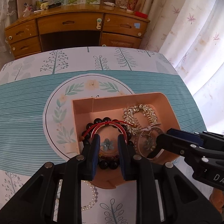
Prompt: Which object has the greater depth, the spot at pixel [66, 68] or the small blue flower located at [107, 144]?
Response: Probably the spot at pixel [66, 68].

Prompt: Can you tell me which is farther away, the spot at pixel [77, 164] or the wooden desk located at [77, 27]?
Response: I think the wooden desk located at [77, 27].

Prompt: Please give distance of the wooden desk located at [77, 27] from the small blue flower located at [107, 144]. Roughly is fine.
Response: About 790 millimetres apart.

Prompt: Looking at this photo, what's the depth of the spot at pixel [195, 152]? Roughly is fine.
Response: Depth: 69 millimetres.

